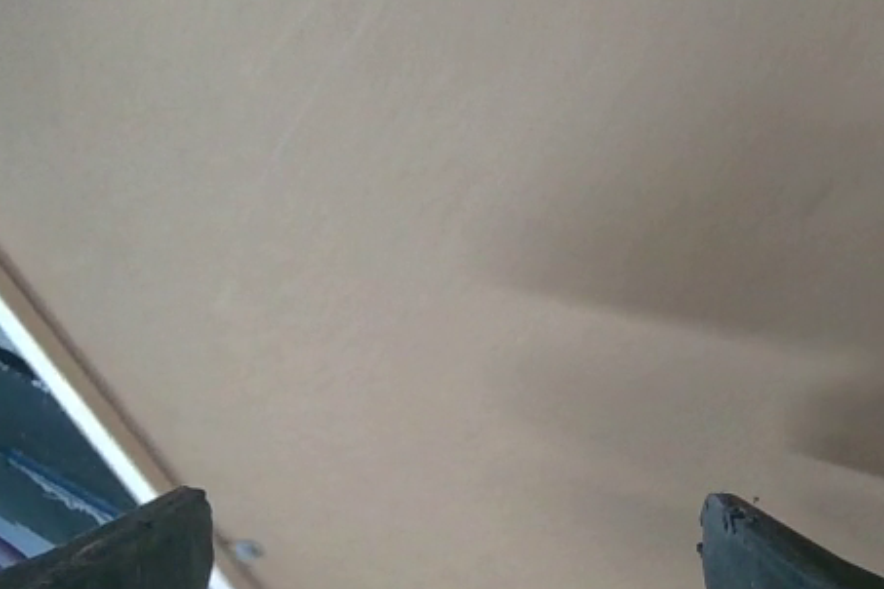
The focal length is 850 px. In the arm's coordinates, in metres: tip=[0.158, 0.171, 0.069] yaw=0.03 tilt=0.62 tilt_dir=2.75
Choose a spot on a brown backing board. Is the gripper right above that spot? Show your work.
Brown backing board: at (520, 236)
Where the gripper would land: (577, 382)
Gap right in the picture ~ -0.014 m
Gap up in the picture ~ 0.029 m
Picture right, in the arm's axes = (cos(yaw), sin(yaw)) = (cos(0.03), sin(0.03)) = (1.000, 0.030)
Picture up, in the arm's axes = (-sin(yaw), cos(yaw)) = (-0.030, 1.000)
Move = gap right * picture right + gap up * picture up = -0.014 * (1.000, 0.030) + 0.029 * (-0.030, 1.000) = (-0.015, 0.029) m
Goal = tip + move = (0.158, 0.171) + (-0.015, 0.029) = (0.143, 0.200) m
Distance to move = sqrt((-0.015)**2 + 0.029**2) = 0.033 m
Lined up (within 0.02 m)? 0.033 >= 0.02, so no
